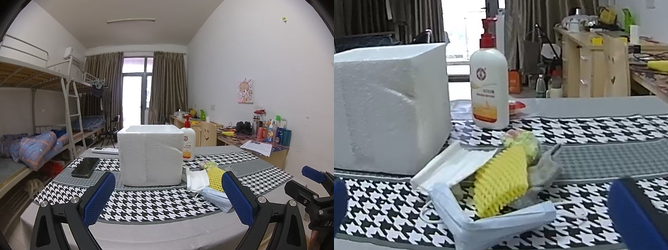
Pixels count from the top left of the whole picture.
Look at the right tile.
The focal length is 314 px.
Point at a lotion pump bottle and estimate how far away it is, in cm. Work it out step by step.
Pixel: (488, 85)
Opposite edges: (487, 17), (490, 128)
Size in the image = √((490 - 487)² + (128 - 17)²) = 111 px
Actual size ≈ 20.1 cm
Depth = focal length · actual size / size in the image = 314 · 20.1 / 111 = 56.9 cm
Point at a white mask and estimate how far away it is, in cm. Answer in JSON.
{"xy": [448, 167], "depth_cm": 39.0}
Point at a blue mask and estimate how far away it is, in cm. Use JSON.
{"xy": [502, 226], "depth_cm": 25.1}
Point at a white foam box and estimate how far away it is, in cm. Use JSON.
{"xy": [379, 111], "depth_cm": 39.4}
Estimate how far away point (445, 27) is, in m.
4.169
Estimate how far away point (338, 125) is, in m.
0.409
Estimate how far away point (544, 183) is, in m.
0.331
